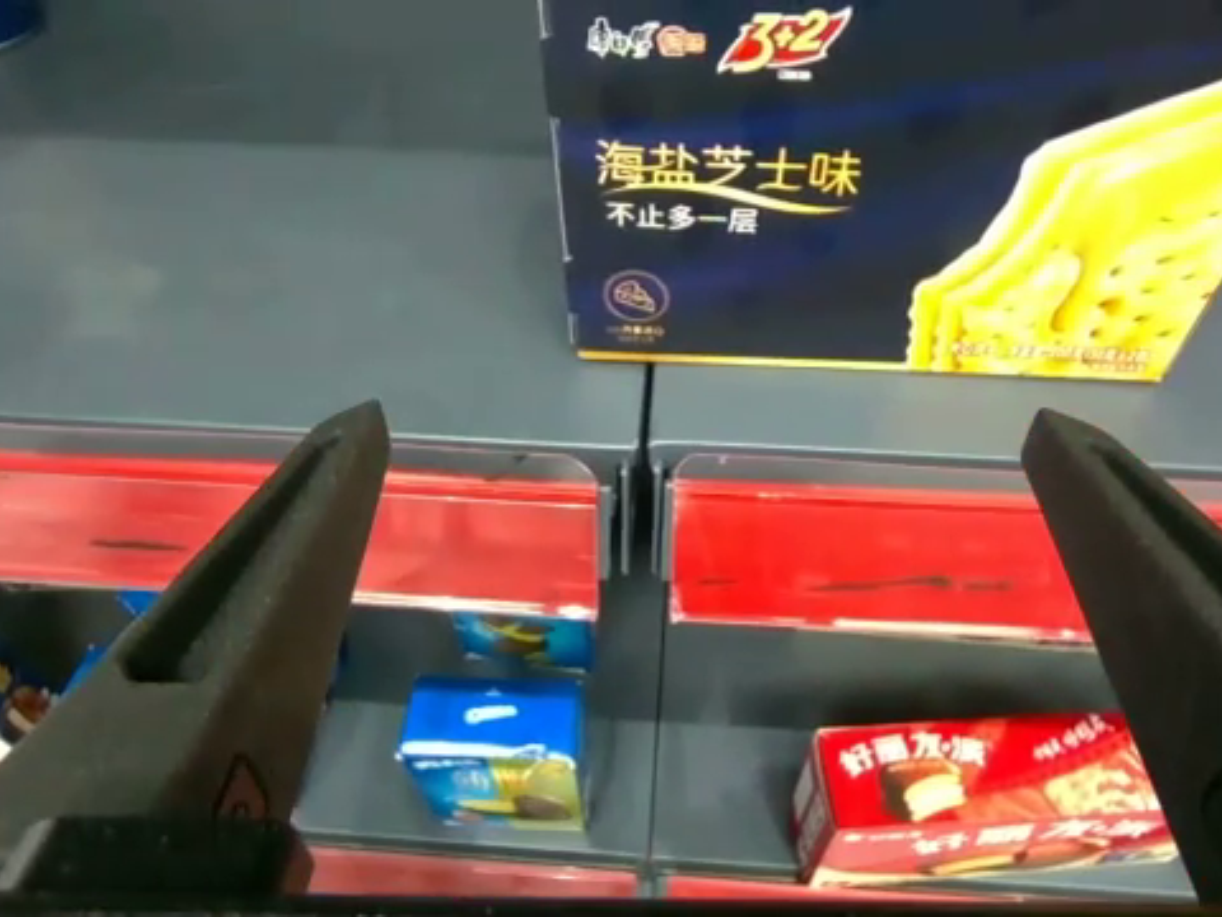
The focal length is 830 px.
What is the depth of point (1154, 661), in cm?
9.2
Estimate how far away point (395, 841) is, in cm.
52.9
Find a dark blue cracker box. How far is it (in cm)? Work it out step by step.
Location: (490, 752)
Opposite edges: (398, 752), (581, 752)
Size in the image = 581 - 398 = 183 px
Actual size ≈ 9.9 cm
Depth = focal length × actual size / size in the image = 830 × 9.9 / 183 = 44.9 cm
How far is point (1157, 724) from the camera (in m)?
0.092
